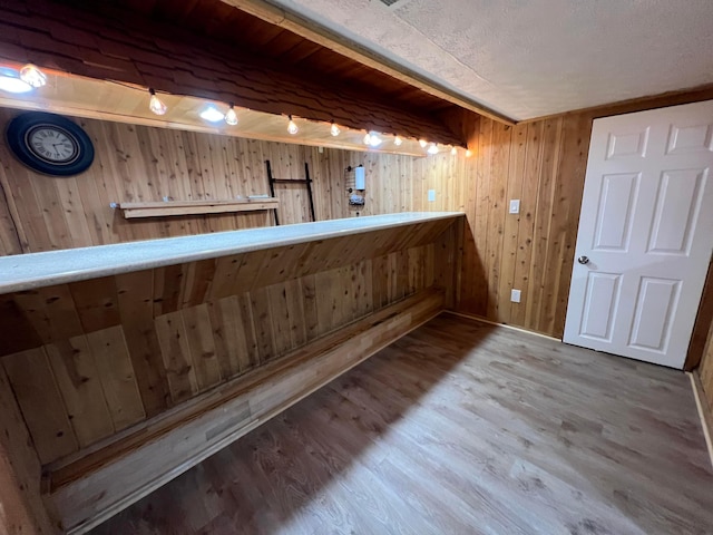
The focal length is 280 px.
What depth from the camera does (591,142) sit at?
223 centimetres

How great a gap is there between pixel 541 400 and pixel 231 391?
6.64 ft

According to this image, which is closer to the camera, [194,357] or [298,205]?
[194,357]

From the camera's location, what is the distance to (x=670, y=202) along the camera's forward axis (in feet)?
6.55

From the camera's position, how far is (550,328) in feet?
8.80

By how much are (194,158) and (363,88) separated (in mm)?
2451

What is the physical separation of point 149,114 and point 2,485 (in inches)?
64.2

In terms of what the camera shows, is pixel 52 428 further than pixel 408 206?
No

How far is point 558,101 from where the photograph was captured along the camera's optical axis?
202 centimetres

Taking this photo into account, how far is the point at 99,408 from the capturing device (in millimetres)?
1377

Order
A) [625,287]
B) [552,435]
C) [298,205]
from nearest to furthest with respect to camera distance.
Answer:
1. [552,435]
2. [625,287]
3. [298,205]

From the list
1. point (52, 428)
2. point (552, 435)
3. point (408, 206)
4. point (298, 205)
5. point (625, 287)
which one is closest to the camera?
point (52, 428)

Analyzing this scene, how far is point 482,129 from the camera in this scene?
278cm

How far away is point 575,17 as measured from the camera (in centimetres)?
102

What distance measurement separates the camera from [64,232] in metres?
2.75

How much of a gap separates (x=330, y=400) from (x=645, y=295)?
8.29ft

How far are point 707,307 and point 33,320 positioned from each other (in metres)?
3.78

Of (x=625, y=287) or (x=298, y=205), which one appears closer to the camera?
(x=625, y=287)

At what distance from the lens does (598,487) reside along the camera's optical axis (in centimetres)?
134

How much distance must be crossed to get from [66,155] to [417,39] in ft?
11.1

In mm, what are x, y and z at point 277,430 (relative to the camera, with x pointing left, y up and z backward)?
(488, -1013, -1759)

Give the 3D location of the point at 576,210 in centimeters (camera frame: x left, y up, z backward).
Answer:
(-185, 48, -238)

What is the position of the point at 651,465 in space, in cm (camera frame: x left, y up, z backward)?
(-149, -100, -143)
